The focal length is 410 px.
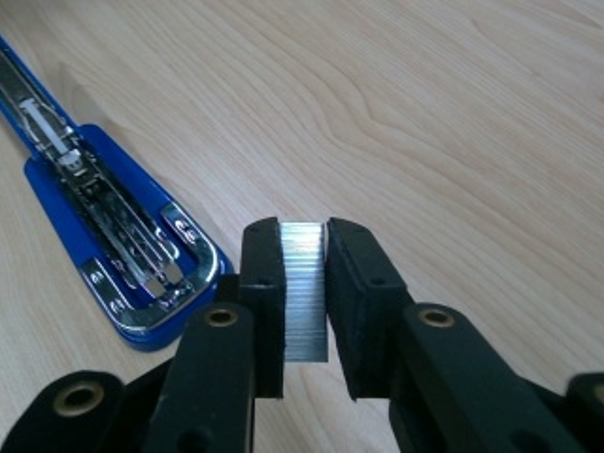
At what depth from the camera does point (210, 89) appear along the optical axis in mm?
252

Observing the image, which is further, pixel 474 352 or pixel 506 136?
pixel 506 136

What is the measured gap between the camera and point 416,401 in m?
0.068

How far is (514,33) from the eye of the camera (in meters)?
0.270

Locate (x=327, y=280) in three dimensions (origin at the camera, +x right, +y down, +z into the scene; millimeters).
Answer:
(6, 13, 97)

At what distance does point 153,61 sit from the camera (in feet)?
0.876

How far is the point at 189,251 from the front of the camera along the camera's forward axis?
0.180 metres

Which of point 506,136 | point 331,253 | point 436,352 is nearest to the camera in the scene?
point 436,352

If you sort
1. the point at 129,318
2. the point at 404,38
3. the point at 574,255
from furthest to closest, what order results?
the point at 404,38
the point at 574,255
the point at 129,318

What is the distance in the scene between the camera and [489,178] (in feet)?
0.708

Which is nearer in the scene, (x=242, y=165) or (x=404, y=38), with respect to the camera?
(x=242, y=165)

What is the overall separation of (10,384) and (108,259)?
67 mm

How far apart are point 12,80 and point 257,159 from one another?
0.467 ft

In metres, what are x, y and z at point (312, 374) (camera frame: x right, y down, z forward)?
(0.004, 0.061, 0.169)

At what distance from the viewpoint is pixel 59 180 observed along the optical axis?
7.58 inches

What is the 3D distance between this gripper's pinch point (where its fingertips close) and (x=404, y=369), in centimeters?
4.9

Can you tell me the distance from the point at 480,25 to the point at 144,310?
10.55 inches

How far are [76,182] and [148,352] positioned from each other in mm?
85

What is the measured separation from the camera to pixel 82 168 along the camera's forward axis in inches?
7.30

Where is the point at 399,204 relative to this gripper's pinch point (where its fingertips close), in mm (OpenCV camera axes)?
(49, -17, 96)

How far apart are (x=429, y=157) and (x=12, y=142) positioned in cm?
24.4

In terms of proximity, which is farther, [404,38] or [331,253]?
[404,38]

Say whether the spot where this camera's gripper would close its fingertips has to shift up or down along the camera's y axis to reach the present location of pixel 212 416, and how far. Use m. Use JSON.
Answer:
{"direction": "down", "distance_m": 0.017}

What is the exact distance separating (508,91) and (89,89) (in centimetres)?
25.7

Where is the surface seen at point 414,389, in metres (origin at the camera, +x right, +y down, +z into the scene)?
(0.018, 0.027, 0.069)

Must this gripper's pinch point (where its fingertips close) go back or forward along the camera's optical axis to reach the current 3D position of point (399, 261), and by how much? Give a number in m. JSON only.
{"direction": "forward", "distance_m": 0.081}

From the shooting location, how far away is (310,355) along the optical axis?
0.090 meters
